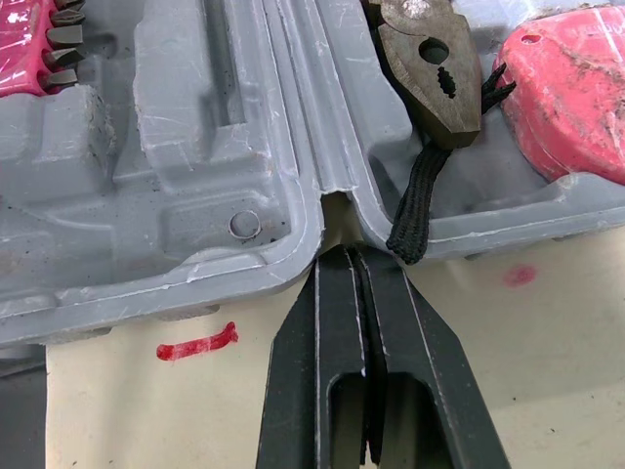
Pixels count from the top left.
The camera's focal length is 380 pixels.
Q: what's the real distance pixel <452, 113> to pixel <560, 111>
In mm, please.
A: 26 millimetres
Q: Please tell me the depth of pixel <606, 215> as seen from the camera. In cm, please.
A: 9.0 centimetres
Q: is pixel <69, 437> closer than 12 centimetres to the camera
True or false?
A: True
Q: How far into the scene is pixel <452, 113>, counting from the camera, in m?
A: 0.099 metres
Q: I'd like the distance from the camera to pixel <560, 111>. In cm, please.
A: 9.5 centimetres
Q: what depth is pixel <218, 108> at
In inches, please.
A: 4.1 inches
